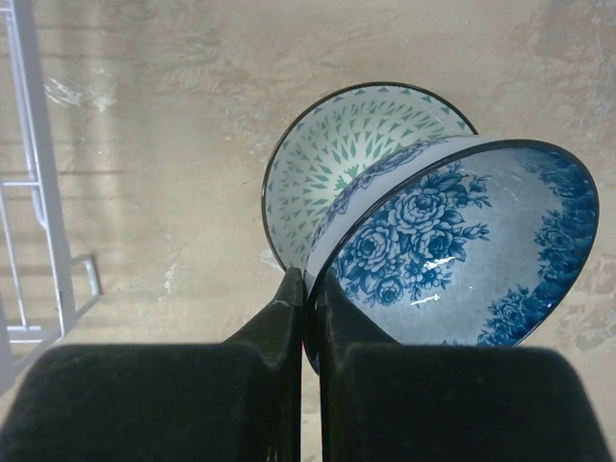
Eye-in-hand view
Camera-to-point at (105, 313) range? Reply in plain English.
About 10.5 inches.
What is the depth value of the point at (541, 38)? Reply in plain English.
It's roughly 9.7 inches from the lens.
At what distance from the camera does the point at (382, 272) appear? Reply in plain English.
About 6.6 inches.
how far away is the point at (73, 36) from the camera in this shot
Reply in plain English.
Looks like 8.9 inches.
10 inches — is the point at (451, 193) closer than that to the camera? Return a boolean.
true
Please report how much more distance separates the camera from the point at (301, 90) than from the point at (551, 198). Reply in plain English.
The point at (301, 90) is farther by 3.9 inches.
